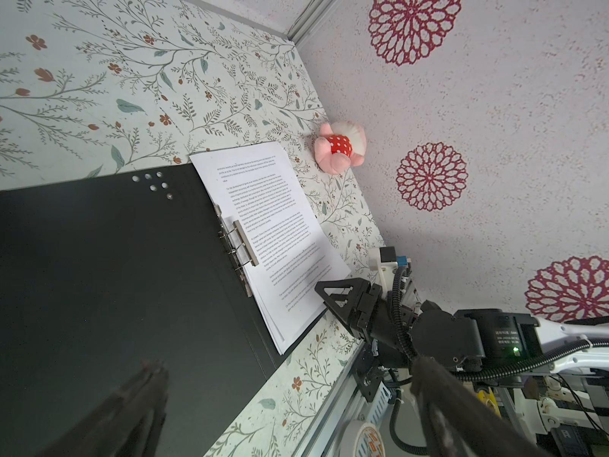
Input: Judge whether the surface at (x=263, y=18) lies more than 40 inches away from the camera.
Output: no
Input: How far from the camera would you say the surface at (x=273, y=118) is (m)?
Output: 0.551 metres
